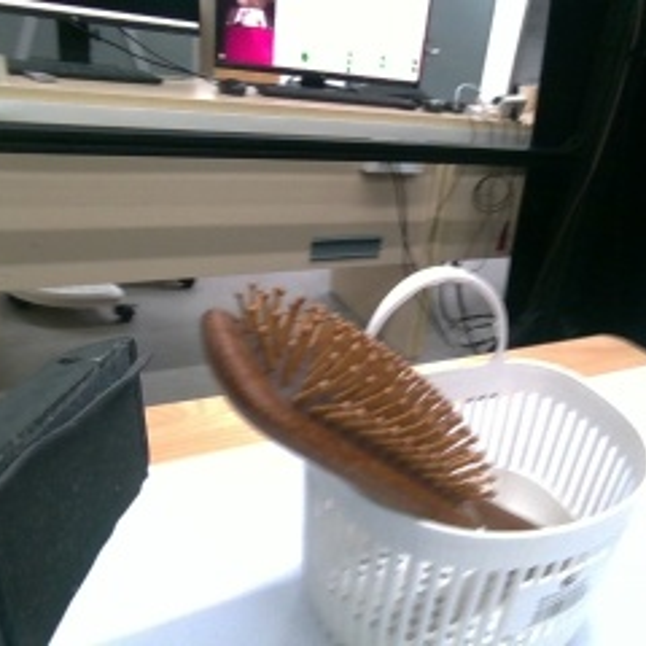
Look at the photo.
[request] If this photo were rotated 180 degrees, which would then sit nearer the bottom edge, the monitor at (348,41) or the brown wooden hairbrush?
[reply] The monitor.
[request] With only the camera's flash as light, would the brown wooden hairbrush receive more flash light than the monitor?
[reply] Yes.
